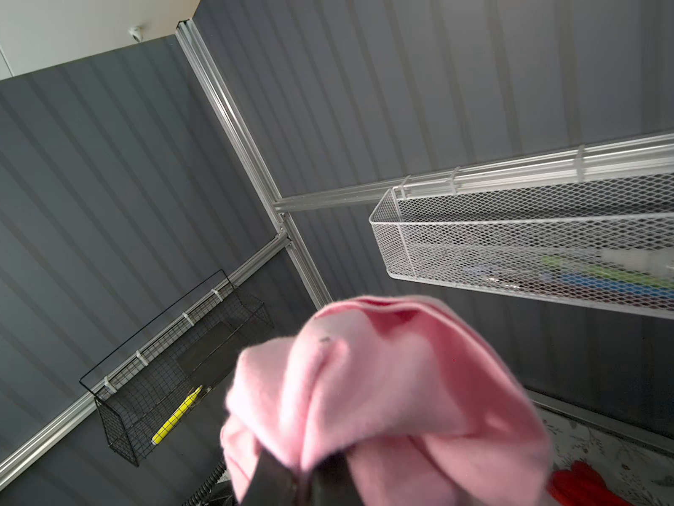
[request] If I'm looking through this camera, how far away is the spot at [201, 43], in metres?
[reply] 0.651 metres.
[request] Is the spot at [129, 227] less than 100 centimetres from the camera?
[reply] Yes.
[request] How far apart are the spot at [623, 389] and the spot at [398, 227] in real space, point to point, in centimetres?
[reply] 45.4 centimetres.
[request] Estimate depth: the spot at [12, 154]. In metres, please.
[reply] 0.451 metres.
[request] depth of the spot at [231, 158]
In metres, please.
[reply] 0.749 metres.
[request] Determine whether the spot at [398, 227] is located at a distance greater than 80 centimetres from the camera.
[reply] No.
